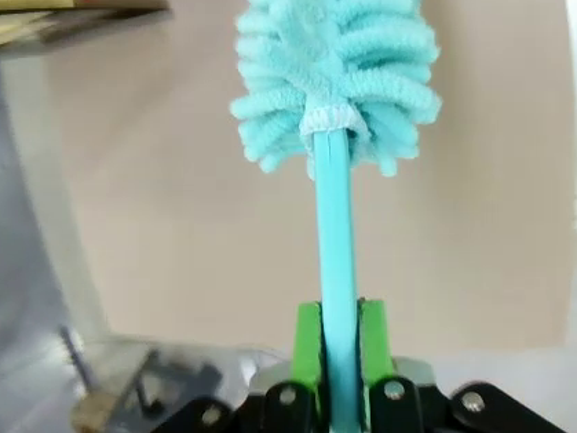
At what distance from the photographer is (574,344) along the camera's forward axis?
1352 mm

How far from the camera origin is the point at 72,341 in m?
2.129

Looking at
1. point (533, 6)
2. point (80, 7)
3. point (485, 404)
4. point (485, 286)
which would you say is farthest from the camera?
point (485, 286)

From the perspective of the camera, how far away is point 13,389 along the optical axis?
8.270 feet

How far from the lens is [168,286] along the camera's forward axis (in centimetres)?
61.9

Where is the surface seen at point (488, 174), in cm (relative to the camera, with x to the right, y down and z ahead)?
(19.2, -3.9, 45.5)

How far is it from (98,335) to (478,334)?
6.222 ft

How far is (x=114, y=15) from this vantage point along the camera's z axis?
0.457 m

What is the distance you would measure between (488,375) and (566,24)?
1.368 m

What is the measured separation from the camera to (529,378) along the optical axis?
4.733 ft

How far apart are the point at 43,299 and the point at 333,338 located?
231.0 cm

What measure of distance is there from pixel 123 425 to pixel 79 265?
686mm

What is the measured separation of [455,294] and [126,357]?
1.838 meters

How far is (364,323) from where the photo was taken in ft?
0.463

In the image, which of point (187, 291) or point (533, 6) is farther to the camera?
point (187, 291)

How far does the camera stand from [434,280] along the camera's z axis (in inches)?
20.07

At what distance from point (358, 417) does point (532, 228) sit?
0.396 m

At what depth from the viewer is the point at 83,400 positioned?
2126mm

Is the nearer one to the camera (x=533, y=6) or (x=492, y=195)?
(x=533, y=6)

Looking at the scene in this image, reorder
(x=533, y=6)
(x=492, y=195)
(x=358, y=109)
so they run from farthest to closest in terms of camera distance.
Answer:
(x=492, y=195) > (x=533, y=6) > (x=358, y=109)

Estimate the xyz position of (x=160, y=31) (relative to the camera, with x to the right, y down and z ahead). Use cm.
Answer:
(-13.9, -19.7, 50.0)

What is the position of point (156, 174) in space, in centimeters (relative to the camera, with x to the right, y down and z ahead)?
(-15.4, -4.8, 56.6)

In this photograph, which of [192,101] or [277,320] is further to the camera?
[277,320]
